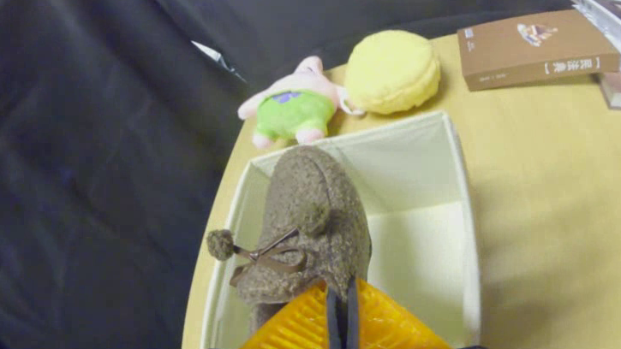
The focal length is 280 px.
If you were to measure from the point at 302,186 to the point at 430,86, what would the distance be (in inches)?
12.11

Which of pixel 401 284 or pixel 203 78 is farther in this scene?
pixel 203 78

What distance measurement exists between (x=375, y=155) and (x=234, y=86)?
750 millimetres

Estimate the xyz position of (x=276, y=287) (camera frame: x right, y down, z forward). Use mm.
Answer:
(-18, 62, 125)

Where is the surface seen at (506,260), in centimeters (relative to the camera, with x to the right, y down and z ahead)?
(20.9, 10.9, 23.7)

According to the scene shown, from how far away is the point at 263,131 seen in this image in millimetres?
473

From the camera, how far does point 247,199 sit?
0.264 meters

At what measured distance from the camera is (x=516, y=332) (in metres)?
0.185

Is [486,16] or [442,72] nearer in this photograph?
[442,72]

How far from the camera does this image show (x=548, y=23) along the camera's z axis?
27.0cm

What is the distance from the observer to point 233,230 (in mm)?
241

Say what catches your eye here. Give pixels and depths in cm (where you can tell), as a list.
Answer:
- brown felt shoe [305, 232]: 13.9 cm
- yellow round cushion [391, 72]: 36.3 cm
- brown book [534, 49]: 27.7 cm
- pink-and-green plush toy [292, 103]: 43.9 cm
- open white fabric storage box [463, 215]

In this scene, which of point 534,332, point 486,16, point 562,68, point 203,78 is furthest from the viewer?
point 203,78

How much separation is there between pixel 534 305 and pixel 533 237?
0.090 m

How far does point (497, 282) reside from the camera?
23.0 cm

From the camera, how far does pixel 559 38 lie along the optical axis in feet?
0.811

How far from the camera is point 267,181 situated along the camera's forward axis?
28.8 centimetres

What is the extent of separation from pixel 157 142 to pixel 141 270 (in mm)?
329
